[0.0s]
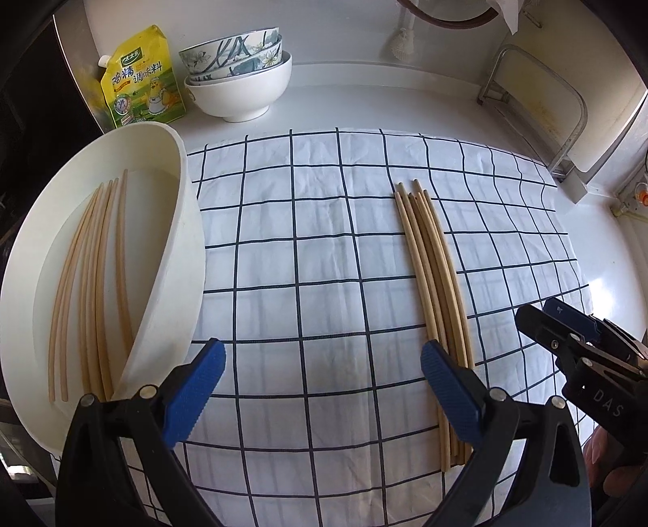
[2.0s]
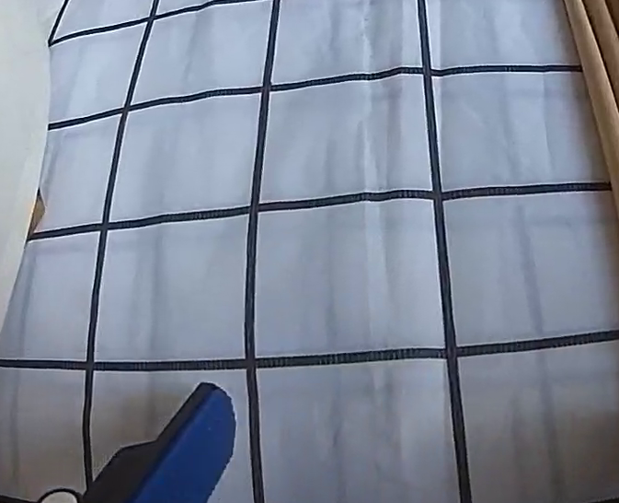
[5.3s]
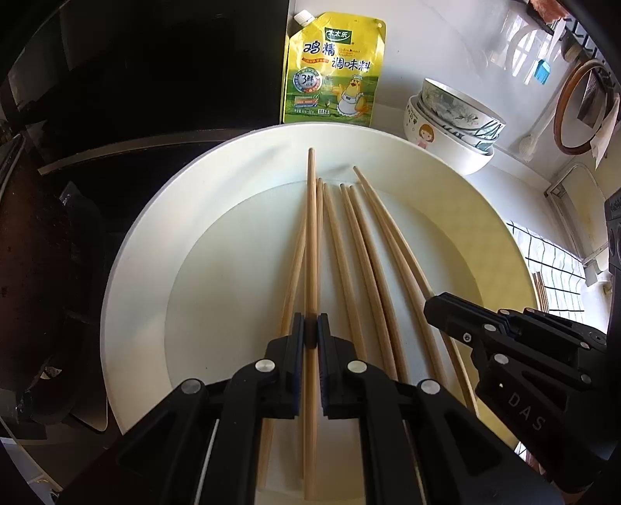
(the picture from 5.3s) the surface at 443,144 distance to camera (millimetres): 217
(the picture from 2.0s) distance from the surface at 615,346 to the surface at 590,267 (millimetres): 20
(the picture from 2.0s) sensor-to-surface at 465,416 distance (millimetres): 116
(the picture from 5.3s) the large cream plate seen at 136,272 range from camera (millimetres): 108
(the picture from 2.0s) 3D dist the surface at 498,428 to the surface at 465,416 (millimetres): 8
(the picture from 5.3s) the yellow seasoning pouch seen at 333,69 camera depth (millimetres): 232
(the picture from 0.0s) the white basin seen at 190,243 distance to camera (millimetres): 127
